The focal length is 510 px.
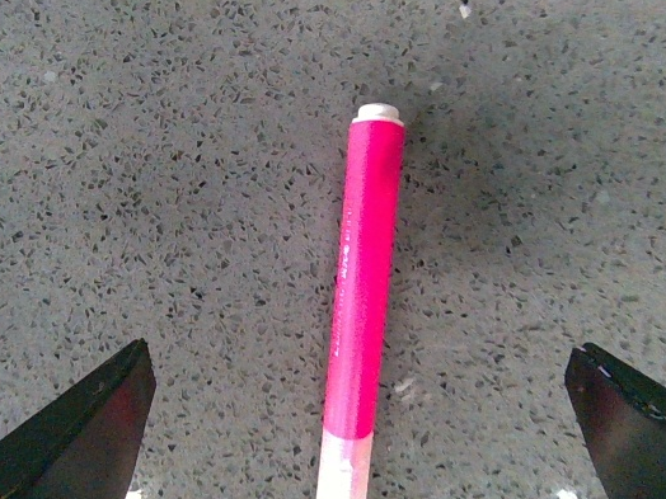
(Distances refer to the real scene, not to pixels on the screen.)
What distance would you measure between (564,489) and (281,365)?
0.299 feet

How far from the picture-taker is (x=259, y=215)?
0.155m

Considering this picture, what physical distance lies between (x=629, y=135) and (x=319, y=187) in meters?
0.090

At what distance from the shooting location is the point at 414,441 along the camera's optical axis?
0.155 meters

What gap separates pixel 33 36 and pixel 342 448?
0.162 m

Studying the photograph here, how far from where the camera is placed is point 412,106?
0.151 metres

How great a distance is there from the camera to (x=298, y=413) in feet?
0.516

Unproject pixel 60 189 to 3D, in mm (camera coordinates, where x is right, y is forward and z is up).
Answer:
(-89, 160, 19)

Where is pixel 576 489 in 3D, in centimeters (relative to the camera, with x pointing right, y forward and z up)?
(7.1, 15.2, -7.1)

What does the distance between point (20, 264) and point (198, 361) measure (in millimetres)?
68

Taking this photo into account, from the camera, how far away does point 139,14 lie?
0.156 metres

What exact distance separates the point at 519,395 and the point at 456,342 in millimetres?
24

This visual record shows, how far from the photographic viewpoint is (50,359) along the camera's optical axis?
163 mm

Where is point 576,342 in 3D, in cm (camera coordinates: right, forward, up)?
(7.1, 15.0, -2.7)

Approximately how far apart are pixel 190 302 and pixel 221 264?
0.016m

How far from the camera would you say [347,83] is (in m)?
0.152

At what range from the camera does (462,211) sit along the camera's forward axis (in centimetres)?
15.1

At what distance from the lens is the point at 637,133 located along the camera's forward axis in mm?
147
